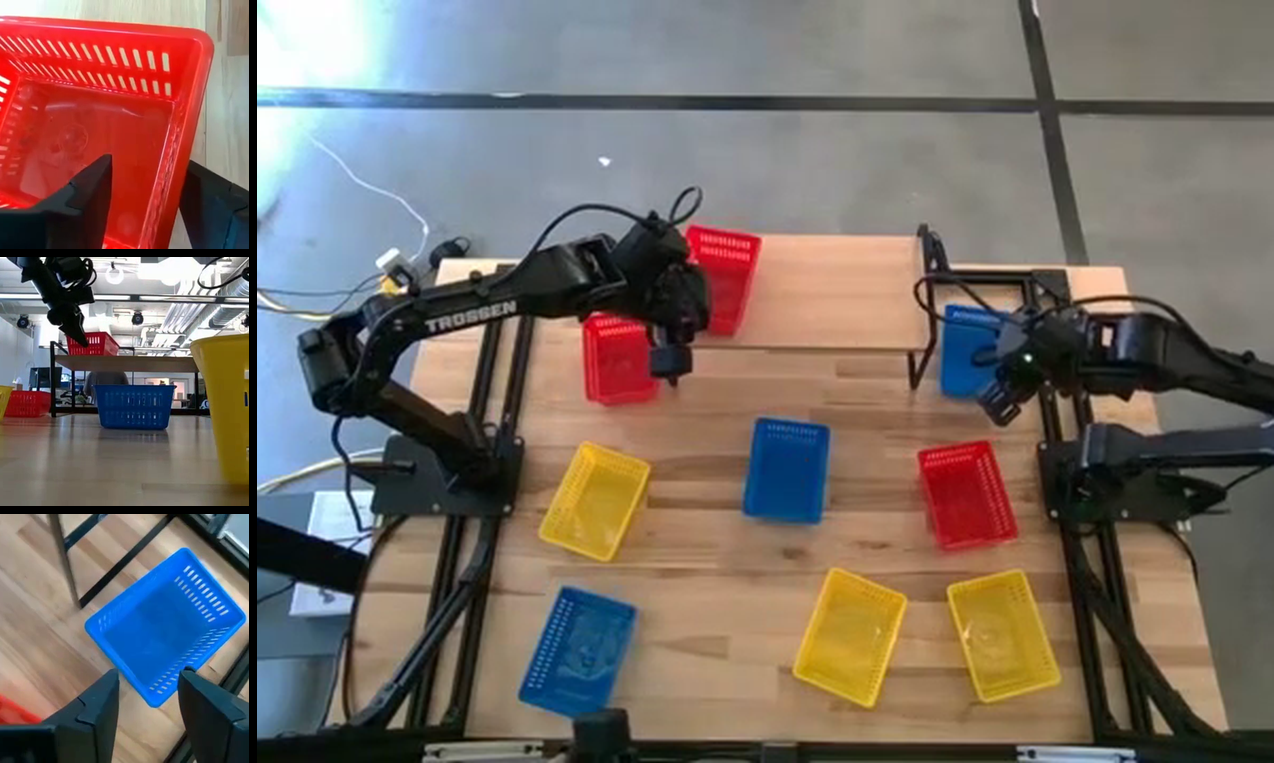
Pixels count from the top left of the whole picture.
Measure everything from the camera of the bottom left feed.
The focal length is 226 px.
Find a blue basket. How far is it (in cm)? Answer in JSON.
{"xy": [166, 645], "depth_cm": 30.4}
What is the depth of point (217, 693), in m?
0.078
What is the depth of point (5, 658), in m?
0.268
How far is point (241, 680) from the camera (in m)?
0.302
